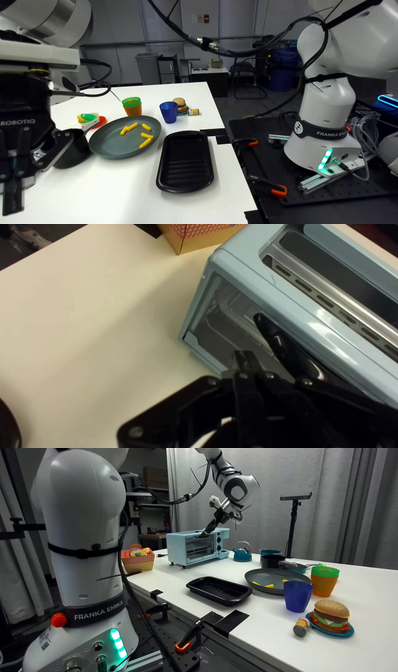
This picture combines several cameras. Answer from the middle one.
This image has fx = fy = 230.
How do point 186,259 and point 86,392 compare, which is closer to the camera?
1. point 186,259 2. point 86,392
2.
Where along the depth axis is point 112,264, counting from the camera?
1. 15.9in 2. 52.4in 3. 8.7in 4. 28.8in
1.
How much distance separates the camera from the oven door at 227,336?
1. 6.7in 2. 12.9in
2.
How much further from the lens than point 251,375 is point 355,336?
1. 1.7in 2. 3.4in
2.
